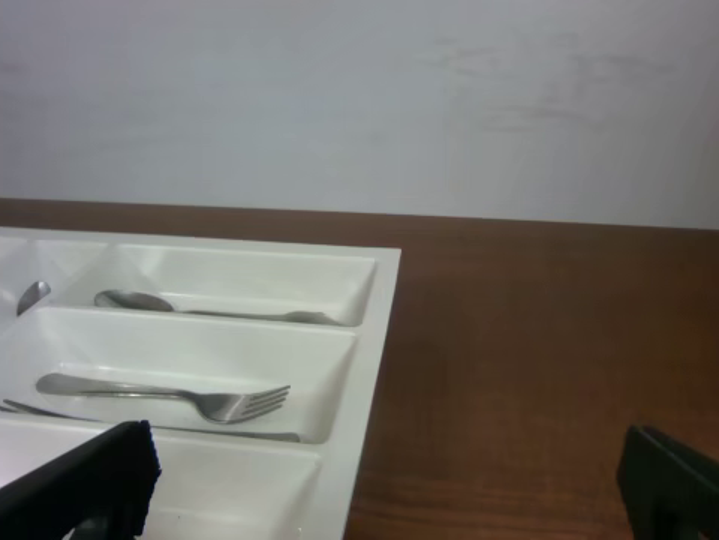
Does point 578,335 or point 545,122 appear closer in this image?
point 578,335

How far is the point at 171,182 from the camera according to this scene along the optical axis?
2.131 ft

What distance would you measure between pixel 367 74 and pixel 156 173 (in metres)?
0.306

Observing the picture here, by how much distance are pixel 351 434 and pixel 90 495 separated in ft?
0.604

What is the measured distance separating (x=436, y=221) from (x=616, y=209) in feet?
0.729

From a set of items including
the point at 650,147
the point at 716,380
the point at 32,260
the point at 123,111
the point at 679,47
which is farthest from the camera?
the point at 123,111

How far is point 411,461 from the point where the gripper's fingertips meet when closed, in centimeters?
21.8

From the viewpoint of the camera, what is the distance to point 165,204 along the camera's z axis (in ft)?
2.180

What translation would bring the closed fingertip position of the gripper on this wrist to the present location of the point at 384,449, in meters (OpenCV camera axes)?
(0.011, 0.077, 0.208)

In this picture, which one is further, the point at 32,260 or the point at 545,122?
the point at 545,122

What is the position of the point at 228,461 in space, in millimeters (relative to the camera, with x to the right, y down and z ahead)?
(-66, 96, 248)

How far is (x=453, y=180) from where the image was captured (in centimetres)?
59.6

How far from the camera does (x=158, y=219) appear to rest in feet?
2.030

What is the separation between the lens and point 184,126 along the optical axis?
0.611 meters

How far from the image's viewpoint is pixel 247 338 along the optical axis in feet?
1.137

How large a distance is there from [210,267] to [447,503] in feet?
0.944

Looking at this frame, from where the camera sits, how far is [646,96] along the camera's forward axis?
519 millimetres

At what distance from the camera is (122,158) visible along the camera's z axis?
64.3 cm

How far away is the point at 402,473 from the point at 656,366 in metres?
0.223

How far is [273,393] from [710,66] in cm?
55.2

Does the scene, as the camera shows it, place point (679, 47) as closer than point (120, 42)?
Yes

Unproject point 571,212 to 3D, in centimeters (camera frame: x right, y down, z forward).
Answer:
(26.5, -7.2, 59.3)

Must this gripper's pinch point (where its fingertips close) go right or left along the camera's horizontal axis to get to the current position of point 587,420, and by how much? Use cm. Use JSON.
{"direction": "right", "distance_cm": 14.9}

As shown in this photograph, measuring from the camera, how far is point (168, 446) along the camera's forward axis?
0.250 meters

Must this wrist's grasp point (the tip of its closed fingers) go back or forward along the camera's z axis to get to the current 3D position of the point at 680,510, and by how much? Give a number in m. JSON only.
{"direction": "back", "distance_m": 0.021}

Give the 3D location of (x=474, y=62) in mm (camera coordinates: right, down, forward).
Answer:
(127, -229, 529)

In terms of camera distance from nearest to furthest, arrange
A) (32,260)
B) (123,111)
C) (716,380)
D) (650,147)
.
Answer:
1. (716,380)
2. (32,260)
3. (650,147)
4. (123,111)
